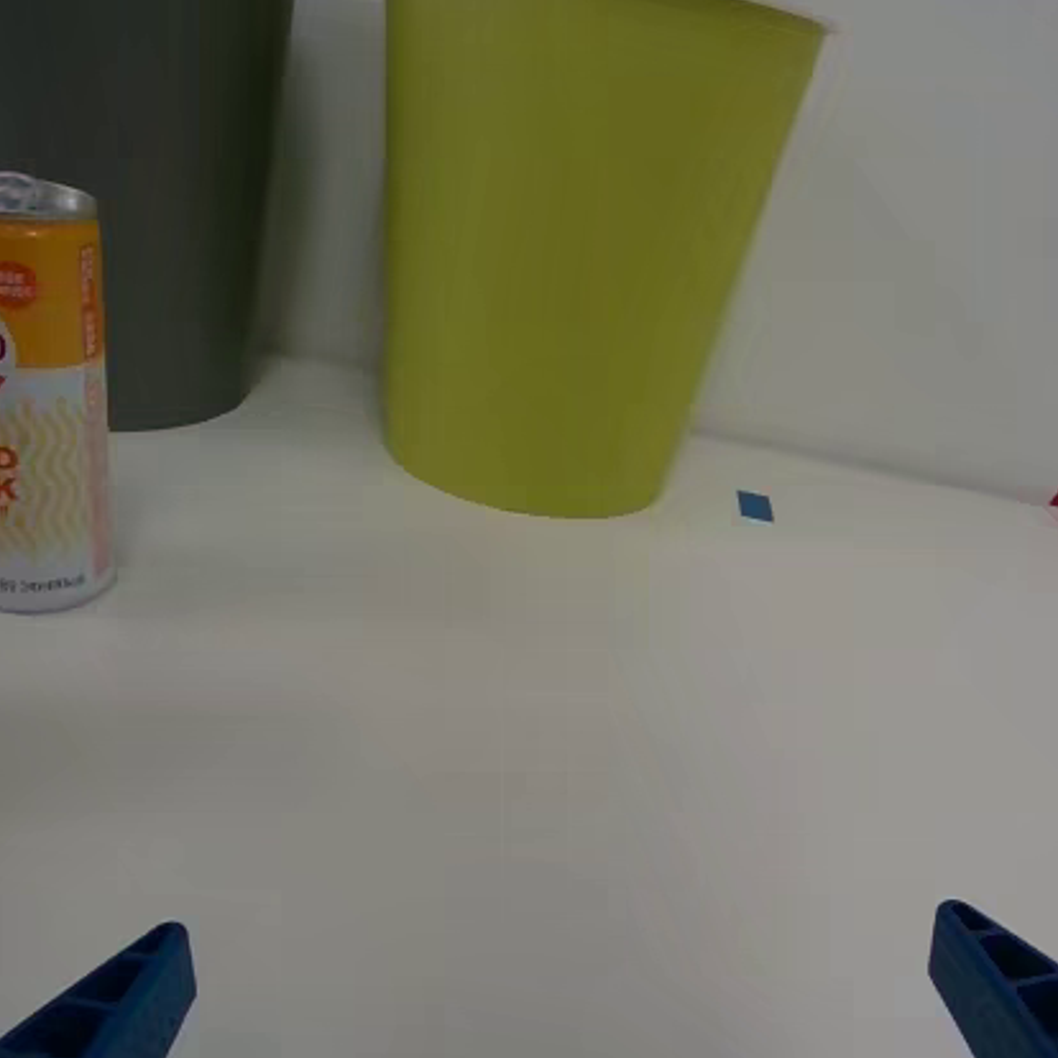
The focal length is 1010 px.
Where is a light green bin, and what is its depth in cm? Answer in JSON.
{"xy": [581, 228], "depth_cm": 41.8}
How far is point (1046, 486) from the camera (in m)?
0.670
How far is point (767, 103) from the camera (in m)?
0.412
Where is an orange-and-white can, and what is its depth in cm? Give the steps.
Pixel: (24, 394)
Edges: (34, 177), (34, 612)
Size in the image = 612 - 177 = 435 px
True size ~ 14.0 cm
Distance from the camera = focal length * true size / size in the image = 1010 * 14.0 / 435 = 32.5 cm
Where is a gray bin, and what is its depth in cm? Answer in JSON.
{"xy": [113, 139], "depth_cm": 41.5}
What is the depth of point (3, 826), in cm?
26.6
